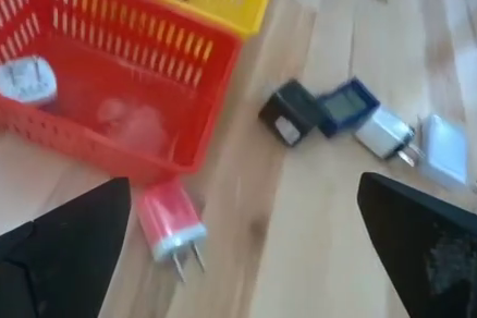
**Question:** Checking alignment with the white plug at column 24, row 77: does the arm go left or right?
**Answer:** left

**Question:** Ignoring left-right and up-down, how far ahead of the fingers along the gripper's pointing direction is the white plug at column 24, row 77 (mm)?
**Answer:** 101

